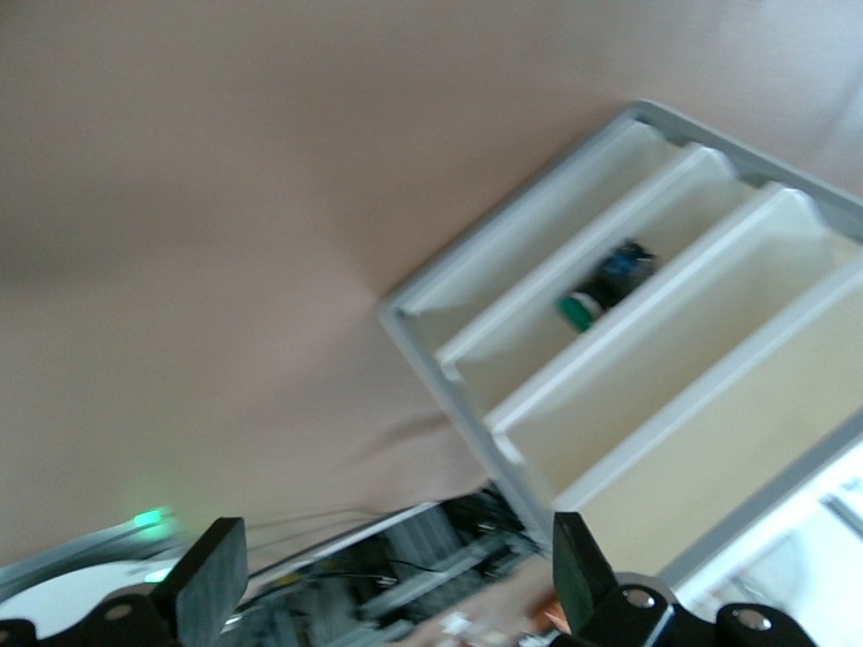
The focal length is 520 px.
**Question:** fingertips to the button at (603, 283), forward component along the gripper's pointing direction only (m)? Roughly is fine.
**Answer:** 0.25 metres.

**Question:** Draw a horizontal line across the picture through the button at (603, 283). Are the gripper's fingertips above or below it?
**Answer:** Below.

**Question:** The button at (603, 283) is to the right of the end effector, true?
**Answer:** Yes.

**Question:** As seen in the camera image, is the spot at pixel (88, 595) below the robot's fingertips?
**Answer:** Yes.

